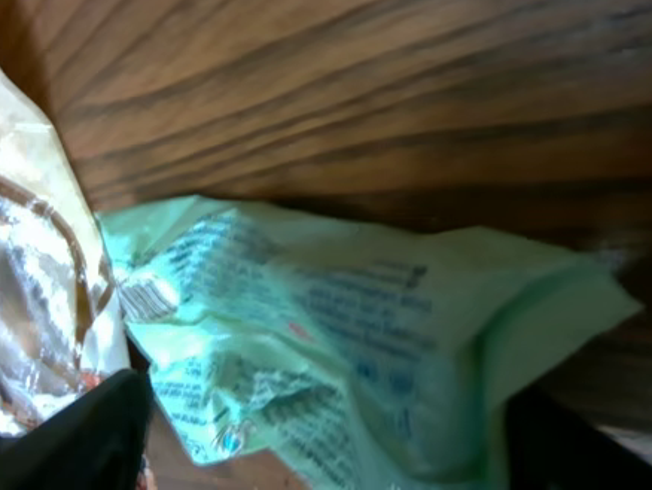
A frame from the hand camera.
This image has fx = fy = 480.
### Say the move that gets the fingers lined up with the green packet at (344,338). Use centimetres. Leave out the unit. Count right and up as positive.
[+0.2, +1.9]

### Estimate the distance between the camera and the green packet at (344,338). Use centimetres. Leave out the unit.
8.2

